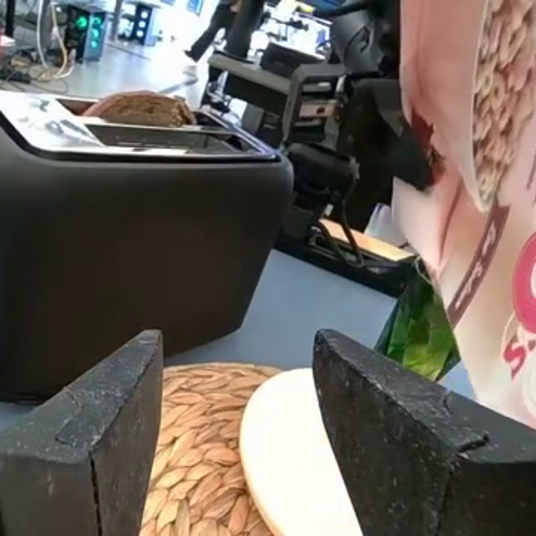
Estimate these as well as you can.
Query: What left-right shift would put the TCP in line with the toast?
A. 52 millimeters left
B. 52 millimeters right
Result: A
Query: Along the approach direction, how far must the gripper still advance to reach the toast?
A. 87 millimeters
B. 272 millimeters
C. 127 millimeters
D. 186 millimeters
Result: B
